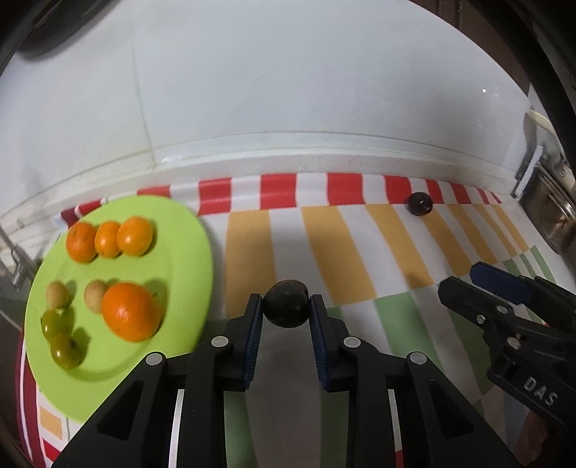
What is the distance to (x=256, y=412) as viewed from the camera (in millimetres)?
100

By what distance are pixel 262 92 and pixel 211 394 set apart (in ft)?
0.72

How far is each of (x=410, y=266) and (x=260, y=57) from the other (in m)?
0.23

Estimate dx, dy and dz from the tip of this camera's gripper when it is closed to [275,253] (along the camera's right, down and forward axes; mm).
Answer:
(-8, -27, 49)

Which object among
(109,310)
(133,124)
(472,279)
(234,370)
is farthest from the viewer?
(133,124)

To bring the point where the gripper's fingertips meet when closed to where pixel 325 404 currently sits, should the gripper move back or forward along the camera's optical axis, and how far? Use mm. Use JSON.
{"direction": "back", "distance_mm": 26}

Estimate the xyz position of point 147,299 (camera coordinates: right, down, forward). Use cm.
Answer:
(-8.2, 3.3, 11.0)

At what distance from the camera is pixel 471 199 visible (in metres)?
0.26

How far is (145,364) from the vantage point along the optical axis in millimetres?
61

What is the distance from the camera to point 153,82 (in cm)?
13.3

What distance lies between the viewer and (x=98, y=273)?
0.477ft

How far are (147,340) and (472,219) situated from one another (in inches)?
15.11

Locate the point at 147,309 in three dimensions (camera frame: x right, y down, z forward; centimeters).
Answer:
(-8.1, 3.8, 10.7)

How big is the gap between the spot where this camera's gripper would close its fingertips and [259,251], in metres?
0.06

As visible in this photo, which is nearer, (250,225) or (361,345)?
(361,345)

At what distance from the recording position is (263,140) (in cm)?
20.6

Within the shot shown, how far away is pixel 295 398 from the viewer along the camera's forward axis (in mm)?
107

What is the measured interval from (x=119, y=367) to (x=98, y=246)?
105 millimetres

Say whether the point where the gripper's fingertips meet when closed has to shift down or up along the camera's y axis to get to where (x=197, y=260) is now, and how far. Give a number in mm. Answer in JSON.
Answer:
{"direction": "up", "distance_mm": 23}

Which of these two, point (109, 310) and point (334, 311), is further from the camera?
point (334, 311)

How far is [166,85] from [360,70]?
0.606ft

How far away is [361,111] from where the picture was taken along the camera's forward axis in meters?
0.20

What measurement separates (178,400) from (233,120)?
9.10 inches

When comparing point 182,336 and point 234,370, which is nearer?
point 234,370

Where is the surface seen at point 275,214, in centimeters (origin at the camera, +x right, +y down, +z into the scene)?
(-1.0, -2.9, 21.0)

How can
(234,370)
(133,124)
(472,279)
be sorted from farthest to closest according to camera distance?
(133,124) > (472,279) > (234,370)

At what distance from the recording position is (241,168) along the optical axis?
0.689ft
